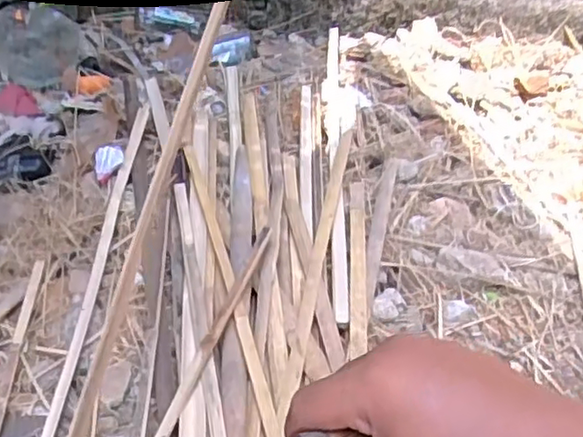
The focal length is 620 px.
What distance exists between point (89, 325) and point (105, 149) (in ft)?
1.130

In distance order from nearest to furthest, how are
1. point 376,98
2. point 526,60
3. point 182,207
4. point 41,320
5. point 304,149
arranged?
point 41,320
point 182,207
point 304,149
point 376,98
point 526,60

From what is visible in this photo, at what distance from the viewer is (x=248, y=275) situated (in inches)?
34.90

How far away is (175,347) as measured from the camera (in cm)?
86.3

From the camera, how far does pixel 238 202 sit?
103.7 cm

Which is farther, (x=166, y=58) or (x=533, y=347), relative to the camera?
(x=166, y=58)

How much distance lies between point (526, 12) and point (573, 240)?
0.736 m

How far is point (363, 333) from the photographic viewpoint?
85.0 cm

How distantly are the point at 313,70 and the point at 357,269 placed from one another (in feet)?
1.971

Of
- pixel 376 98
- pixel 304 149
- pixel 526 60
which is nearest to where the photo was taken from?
pixel 304 149

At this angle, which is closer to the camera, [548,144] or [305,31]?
[548,144]

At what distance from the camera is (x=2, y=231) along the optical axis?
3.267 feet

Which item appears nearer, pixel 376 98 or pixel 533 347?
pixel 533 347

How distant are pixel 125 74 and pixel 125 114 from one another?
17.0 cm

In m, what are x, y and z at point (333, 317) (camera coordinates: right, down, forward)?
(0.059, 0.140, 0.876)

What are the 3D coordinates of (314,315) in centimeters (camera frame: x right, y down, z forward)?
(3.3, 13.8, 87.5)

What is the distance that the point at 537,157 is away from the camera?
1187 millimetres

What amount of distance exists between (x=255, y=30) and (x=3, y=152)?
2.160ft

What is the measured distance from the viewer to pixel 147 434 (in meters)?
0.773

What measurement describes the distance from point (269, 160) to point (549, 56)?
0.812m

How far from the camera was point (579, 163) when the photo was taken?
3.918 ft

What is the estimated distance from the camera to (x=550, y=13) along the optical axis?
5.027ft

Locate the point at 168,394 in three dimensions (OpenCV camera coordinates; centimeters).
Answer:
(-16.0, 22.9, 80.0)
